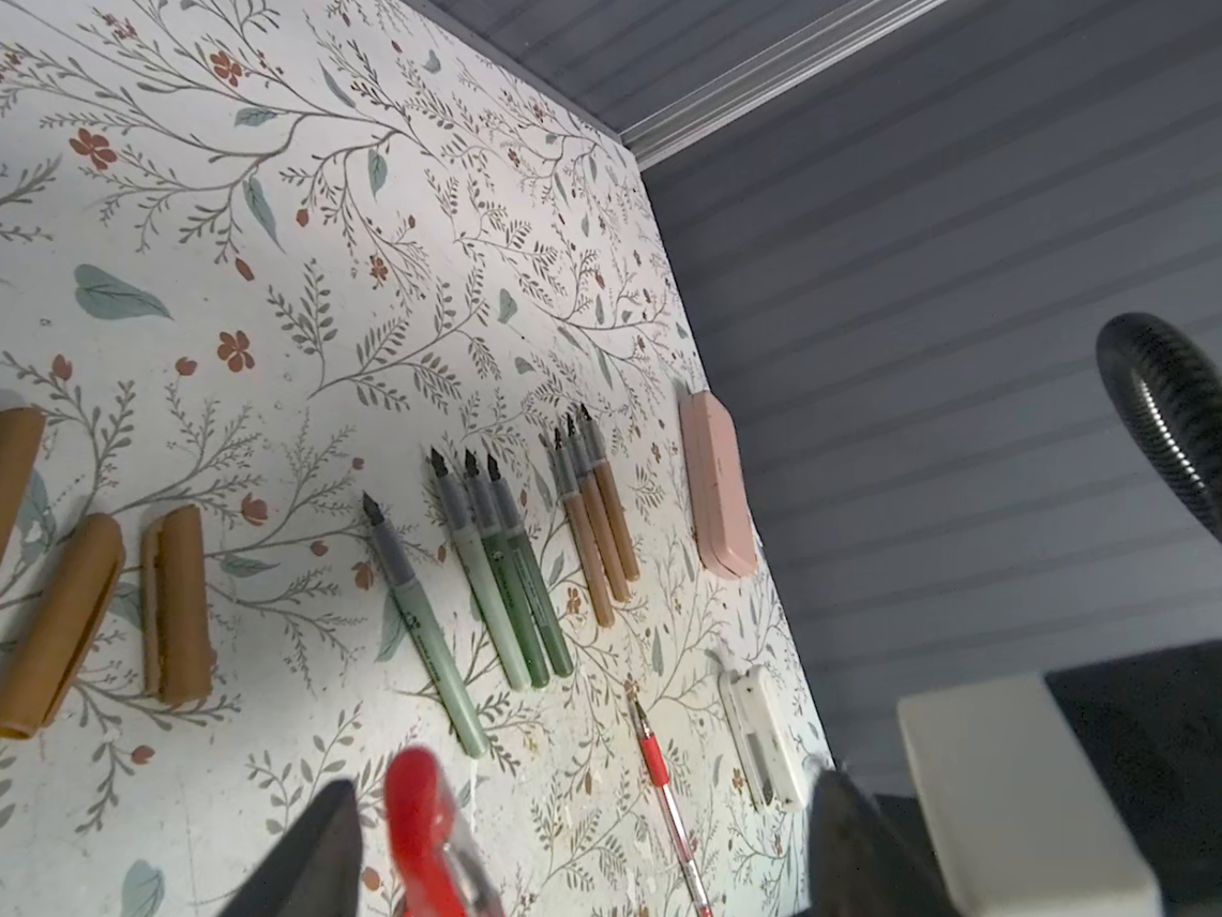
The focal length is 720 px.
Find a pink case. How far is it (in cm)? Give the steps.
Pixel: (726, 542)
Edges: (697, 395), (733, 578)
Apparent span = √((733 − 697)² + (578 − 395)²) = 187 px
Physical span ≈ 16.4 cm
Distance from the camera = focal length × physical span ÷ apparent span = 720 × 16.4 ÷ 187 = 63.1 cm
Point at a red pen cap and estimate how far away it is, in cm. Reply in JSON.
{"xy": [455, 903], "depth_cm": 10.0}
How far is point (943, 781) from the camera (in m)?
0.089
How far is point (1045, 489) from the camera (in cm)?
72.1
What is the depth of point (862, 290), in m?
0.790
